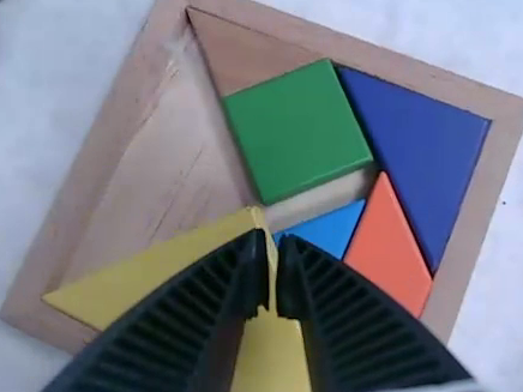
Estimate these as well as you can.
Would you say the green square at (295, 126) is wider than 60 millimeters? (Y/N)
N.
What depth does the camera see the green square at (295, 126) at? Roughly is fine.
Approximately 16 centimeters.
